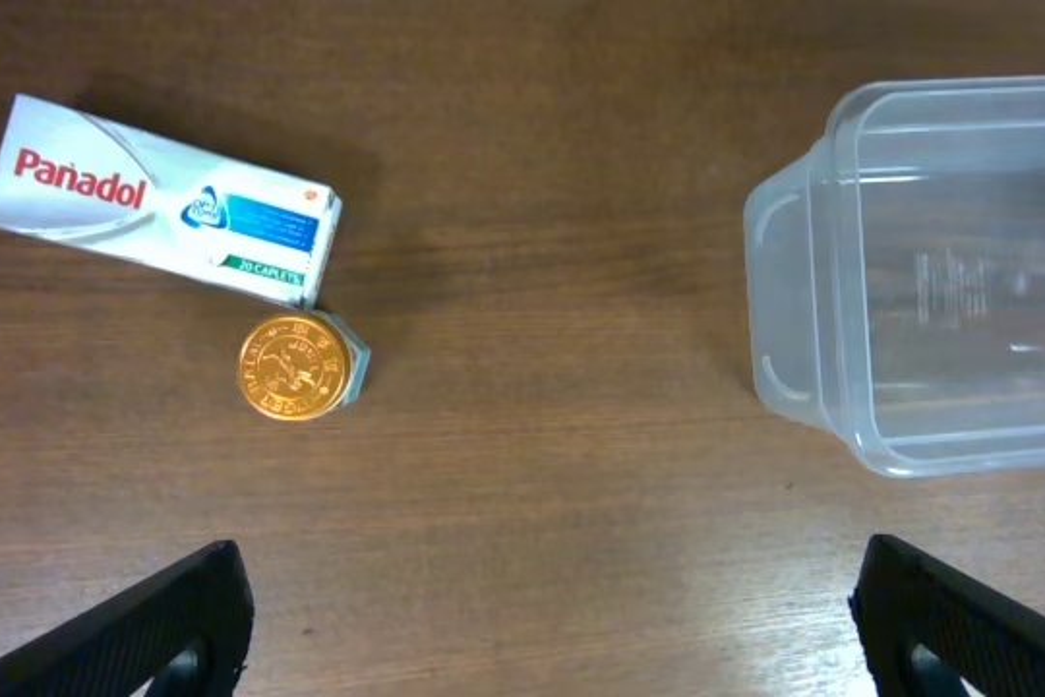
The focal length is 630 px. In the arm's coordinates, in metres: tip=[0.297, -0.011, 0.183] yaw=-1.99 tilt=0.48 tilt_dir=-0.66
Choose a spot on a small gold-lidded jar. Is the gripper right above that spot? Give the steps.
Small gold-lidded jar: at (300, 355)
Going straight down, the gripper lands at: (504, 428)
Offset right in the image ≈ -0.076 m
Offset up in the image ≈ 0.032 m
Image right, in the arm's axes = (cos(yaw), sin(yaw)) = (cos(-1.99), sin(-1.99)) = (-0.407, -0.913)
Image up, in the arm's axes = (-sin(yaw), cos(yaw)) = (0.913, -0.407)
Move = offset right × image right + offset up × image up = -0.076 × (-0.407, -0.913) + 0.032 × (0.913, -0.407) = (0.060, 0.056) m
Target = tip + move = (0.297, -0.011) + (0.060, 0.056) = (0.357, 0.045) m
Distance to move = √(0.060² + 0.056²) = 0.082 m
Lined up (within 0.02 m)? 0.082 ≥ 0.02, so no
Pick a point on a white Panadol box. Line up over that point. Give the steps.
White Panadol box: at (107, 190)
Going straight down, the gripper lands at: (504, 428)
Offset right in the image ≈ -0.155 m
Offset up in the image ≈ 0.095 m
Image right, in the arm's axes = (cos(yaw), sin(yaw)) = (cos(-1.99), sin(-1.99)) = (-0.407, -0.913)
Image up, in the arm's axes = (-sin(yaw), cos(yaw)) = (0.913, -0.407)
Move = offset right × image right + offset up × image up = -0.155 × (-0.407, -0.913) + 0.095 × (0.913, -0.407) = (0.150, 0.103) m
Target = tip + move = (0.297, -0.011) + (0.150, 0.103) = (0.447, 0.092) m
Distance to move = √(0.150² + 0.103²) = 0.182 m
Lined up already (within 0.02 m)? 0.182 ≥ 0.02, so no
